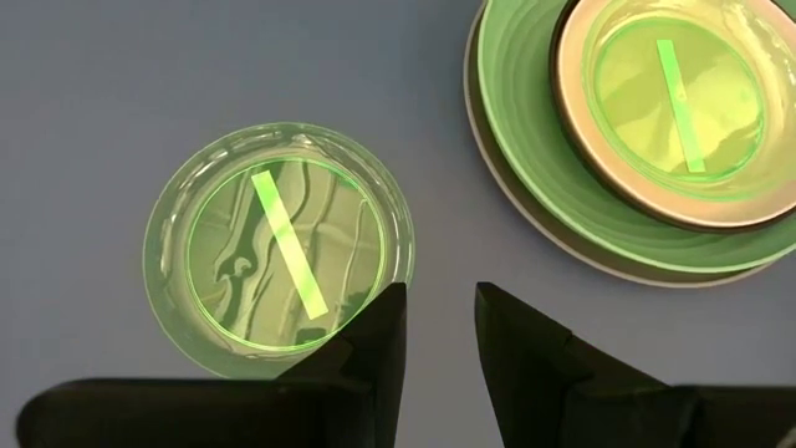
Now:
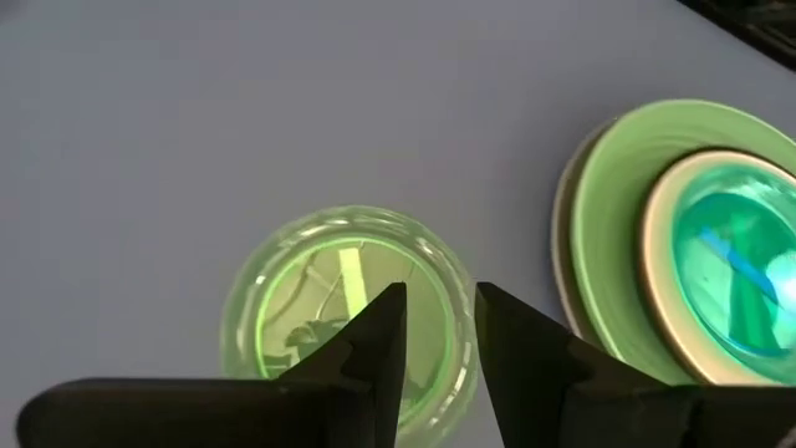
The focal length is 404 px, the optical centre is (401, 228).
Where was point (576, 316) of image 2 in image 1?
[501, 179]
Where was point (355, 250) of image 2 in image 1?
[267, 173]
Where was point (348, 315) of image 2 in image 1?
[277, 236]
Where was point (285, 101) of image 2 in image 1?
[165, 48]
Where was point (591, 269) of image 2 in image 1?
[504, 128]
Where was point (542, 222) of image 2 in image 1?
[456, 99]
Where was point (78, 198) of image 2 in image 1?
out of view
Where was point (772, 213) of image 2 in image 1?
[693, 24]
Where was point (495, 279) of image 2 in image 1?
[418, 167]
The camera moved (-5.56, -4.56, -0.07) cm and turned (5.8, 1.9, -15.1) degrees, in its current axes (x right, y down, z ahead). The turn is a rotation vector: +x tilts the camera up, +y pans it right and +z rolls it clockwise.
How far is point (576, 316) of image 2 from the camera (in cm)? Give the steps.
Match in image 1: (501, 179)
Lens distortion: small
Corrected for the turn = (501, 179) rotated by (-5.8, -1.9, 15.1) degrees = (491, 245)
Disparity in x = 491 - 576 = -85 px
Pixels from centre = 491 - 401 = 90 px
Depth = (focal length * move right - pixels from centre * move ahead) / disparity = (404 * (-5.56) - 90 * (-0.07)) / (-85) = (-2246.24 - (-6.3)) / (-85) = -2239.94 / (-85) = 26.4 cm
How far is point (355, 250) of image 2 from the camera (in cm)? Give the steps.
Match in image 1: (267, 173)
Lens distortion: small
Corrected for the turn = (267, 173) rotated by (-5.8, -1.9, 15.1) degrees = (268, 179)
Disparity in x = 268 - 355 = -87 px
Pixels from centre = 268 - 401 = -133 px
Depth = (focal length * move right - pixels from centre * move ahead) / disparity = (404 * (-5.56) - (-133) * (-0.07)) / (-87) = (-2246.24 - 9.31) / (-87) = -2255.55 / (-87) = 25.9 cm
